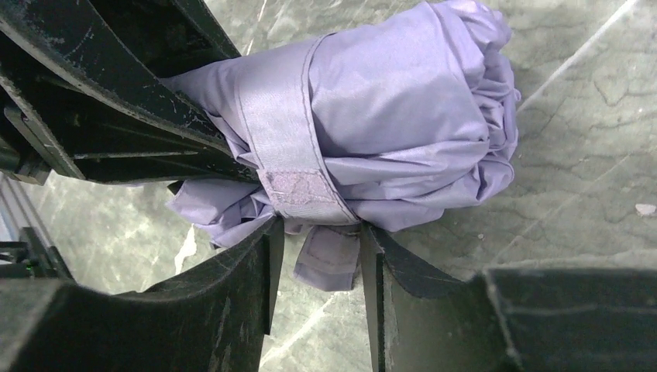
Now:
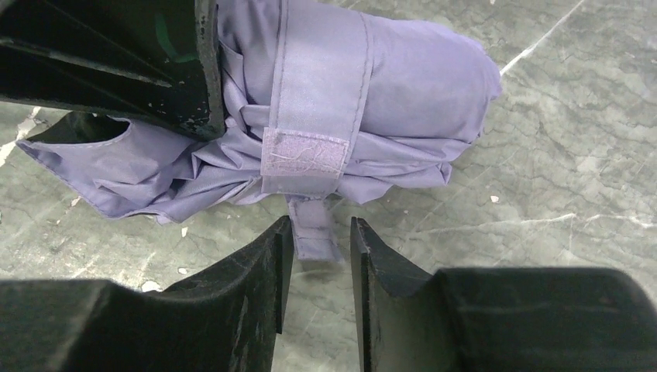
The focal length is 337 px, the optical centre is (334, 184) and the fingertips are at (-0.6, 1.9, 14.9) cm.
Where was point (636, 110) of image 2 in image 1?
out of view
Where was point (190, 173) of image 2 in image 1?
[254, 212]
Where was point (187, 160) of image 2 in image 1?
[251, 201]
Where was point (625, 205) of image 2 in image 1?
out of view
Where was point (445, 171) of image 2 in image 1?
[488, 181]
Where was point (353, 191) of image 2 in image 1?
[383, 217]
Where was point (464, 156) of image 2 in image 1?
[571, 149]
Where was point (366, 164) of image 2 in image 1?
[386, 186]
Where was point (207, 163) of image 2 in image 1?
[262, 203]
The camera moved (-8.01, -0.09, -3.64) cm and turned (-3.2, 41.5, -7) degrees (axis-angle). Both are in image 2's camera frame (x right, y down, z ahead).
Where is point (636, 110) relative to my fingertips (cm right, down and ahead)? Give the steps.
In image 1: out of view, so can't triangulate
Depth by eye: about 18.7 cm
Right of the camera: about 17.0 cm
Down from the camera: about -4.2 cm
Offset = (right, down, depth) - fingertips = (17.0, -4.2, 18.7) - (-0.6, 1.9, 14.9) = (17.6, -6.1, 3.8) cm
Between the fingers? no
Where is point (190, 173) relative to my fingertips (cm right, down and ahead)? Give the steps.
In image 1: (254, 212)
Lens distortion: small
Corrected for the turn = (254, 212) rotated by (3.2, -41.5, 7) degrees = (-147, 165)
Disparity in x = -147 - 190 = -337 px
Pixels from centre = -147 - 334 = -481 px
Depth = (focal length * move right - pixels from centre * move ahead) / disparity = (337 * (-8.01) - (-481) * (-3.64)) / (-337) = (-2699.37 - 1750.84) / (-337) = -4450.21 / (-337) = 13.2 cm
Right of the camera = (x - centre x) * depth / focal length = (190 - 334) * 13.2 / 337 = -5.6 cm
Down from the camera = (y - centre y) * depth / focal length = (173 - 184) * 13.2 / 337 = -0.4 cm
Offset = (right, down, depth) - fingertips = (-5.6, -0.4, 13.2) - (-0.6, 1.9, 14.9) = (-5.0, -2.3, -1.7) cm
Between the fingers? no
